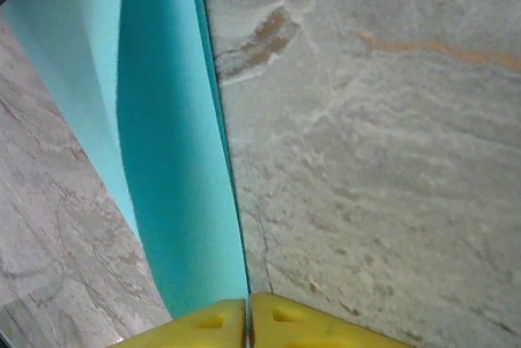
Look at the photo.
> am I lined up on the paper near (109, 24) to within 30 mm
Nope.
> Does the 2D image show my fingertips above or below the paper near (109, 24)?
Below.
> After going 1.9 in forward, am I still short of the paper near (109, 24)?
Nope.
